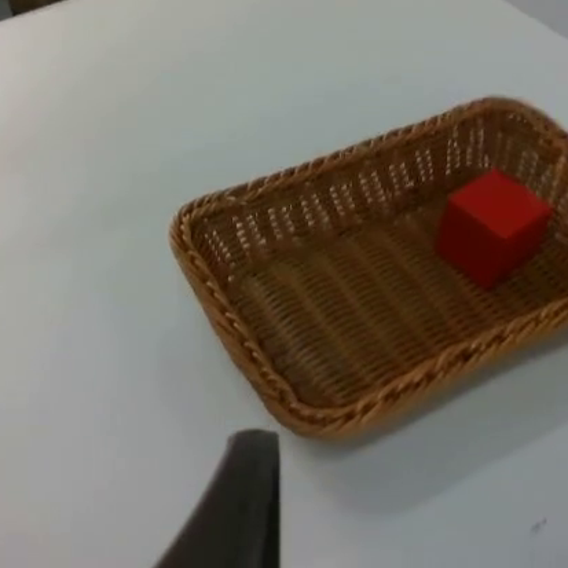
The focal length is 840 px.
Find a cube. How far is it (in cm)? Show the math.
Position in the image: (494, 226)
Edge pixels: (459, 269), (522, 184)
Apparent size = sqrt((522 - 459)**2 + (269 - 184)**2) = 106 px
Real size ~ 7.0 cm
Depth = focal length * real size / apparent size = 840 * 7.0 / 106 = 55.5 cm
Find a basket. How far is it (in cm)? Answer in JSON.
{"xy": [227, 319], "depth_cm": 49.2}
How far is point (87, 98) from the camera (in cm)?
73.6
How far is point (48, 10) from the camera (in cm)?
83.1
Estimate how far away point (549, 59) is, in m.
0.781
